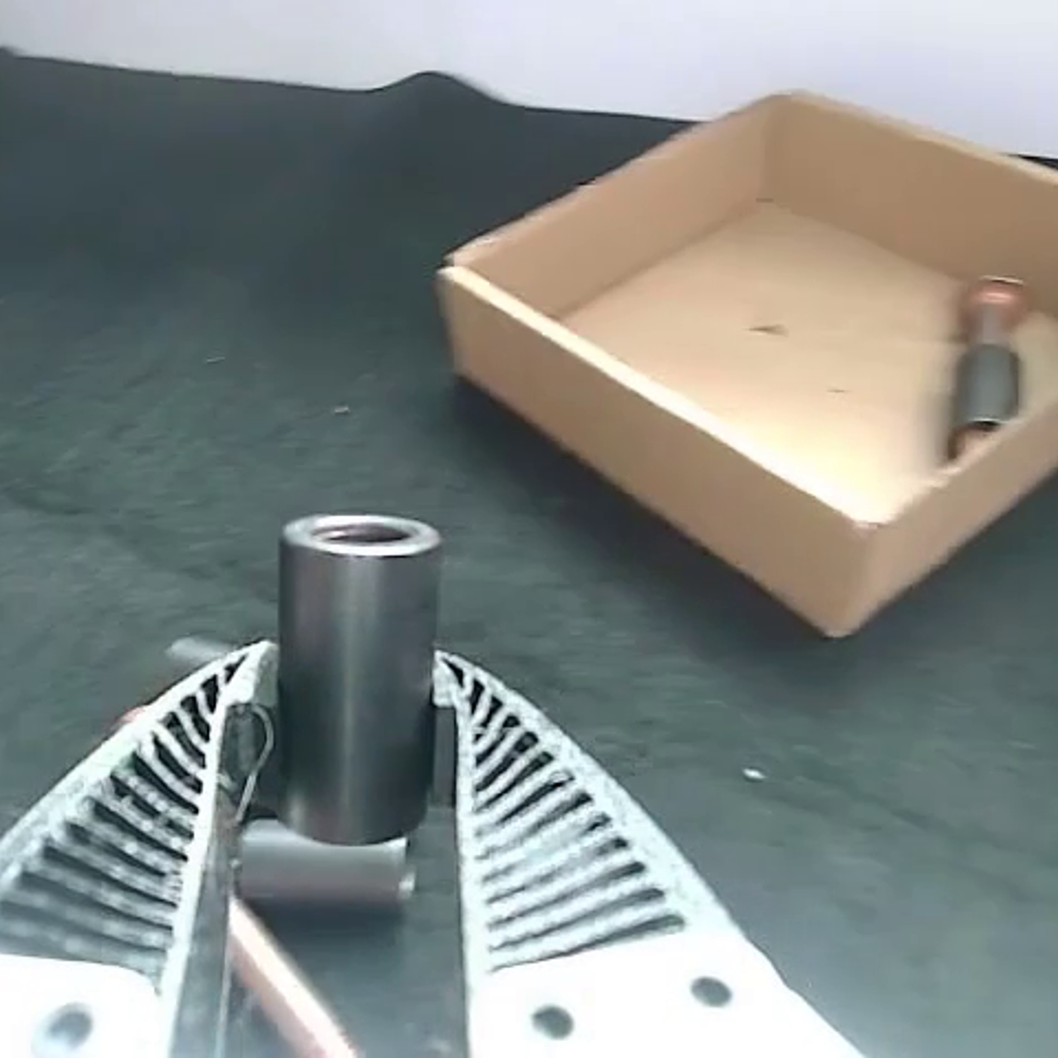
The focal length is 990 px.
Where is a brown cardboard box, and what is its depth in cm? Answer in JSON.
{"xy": [724, 320], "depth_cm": 33.9}
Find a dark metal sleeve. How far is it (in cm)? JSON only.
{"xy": [362, 574], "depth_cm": 11.7}
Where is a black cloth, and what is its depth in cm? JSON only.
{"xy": [3, 457], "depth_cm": 34.2}
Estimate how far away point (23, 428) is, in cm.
35.2
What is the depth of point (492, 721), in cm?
11.8
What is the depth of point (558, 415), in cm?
29.5
